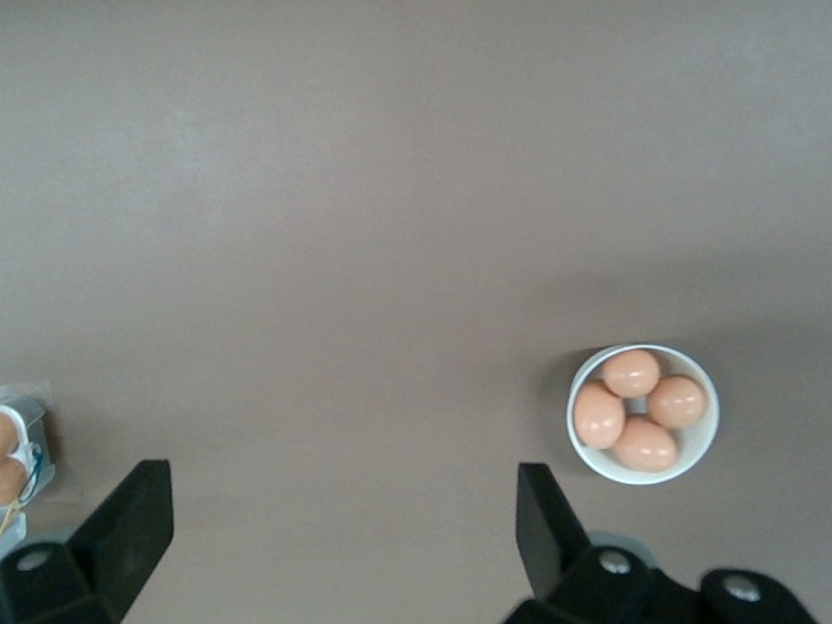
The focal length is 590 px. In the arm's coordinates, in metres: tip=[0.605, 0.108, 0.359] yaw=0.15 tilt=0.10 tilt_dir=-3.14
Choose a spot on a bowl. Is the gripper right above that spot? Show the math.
Bowl: pixel (694, 440)
Where the gripper would land: (411, 286)
Offset right in the image ≈ 0.234 m
Offset up in the image ≈ -0.121 m
Image right, in the arm's axes = (cos(yaw), sin(yaw)) = (cos(0.15), sin(0.15)) = (0.989, 0.149)
Image up, in the arm's axes = (-sin(yaw), cos(yaw)) = (-0.149, 0.989)
Move = offset right · image right + offset up · image up = 0.234 · (0.989, 0.149) + (-0.121) · (-0.149, 0.989) = (0.249, -0.085) m
Goal = tip + move = (0.605, 0.108) + (0.249, -0.085) = (0.854, 0.023) m
Length of the move = √(0.249² + (-0.085)²) = 0.263 m
Lined up (within 0.02 m)? 0.263 ≥ 0.02, so no
